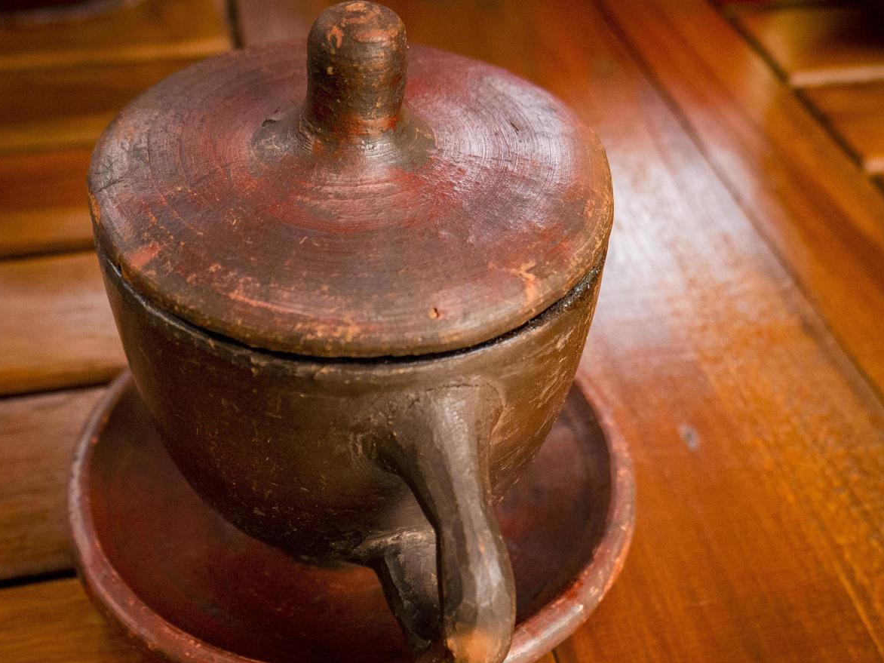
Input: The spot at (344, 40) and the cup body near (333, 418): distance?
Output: Roughly 8.0 cm.
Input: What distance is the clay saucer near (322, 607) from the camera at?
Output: Its depth is about 35.5 cm.
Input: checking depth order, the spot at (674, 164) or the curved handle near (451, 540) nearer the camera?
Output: Should be the curved handle near (451, 540).
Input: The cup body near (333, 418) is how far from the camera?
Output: Looks like 29.2 cm.
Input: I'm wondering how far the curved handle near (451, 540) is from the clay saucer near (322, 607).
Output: roughly 8.3 cm
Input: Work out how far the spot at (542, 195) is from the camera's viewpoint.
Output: Looks like 30.7 cm.
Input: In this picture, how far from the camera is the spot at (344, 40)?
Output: The camera is 29.6 cm from the spot at (344, 40).
